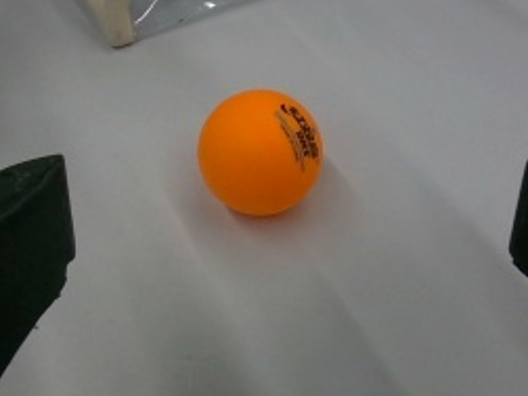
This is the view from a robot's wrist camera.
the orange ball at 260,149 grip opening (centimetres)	3.8
